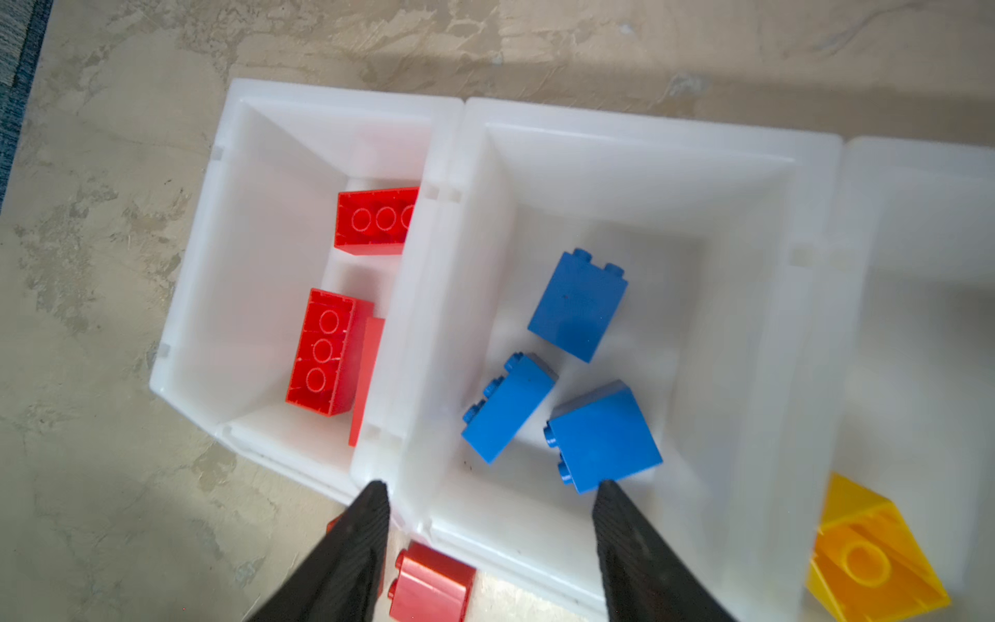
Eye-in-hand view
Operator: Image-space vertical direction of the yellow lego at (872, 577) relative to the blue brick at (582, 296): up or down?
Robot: down
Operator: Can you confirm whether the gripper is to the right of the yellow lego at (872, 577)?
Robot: nope
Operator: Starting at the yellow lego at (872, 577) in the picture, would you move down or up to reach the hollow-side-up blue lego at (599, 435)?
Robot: up
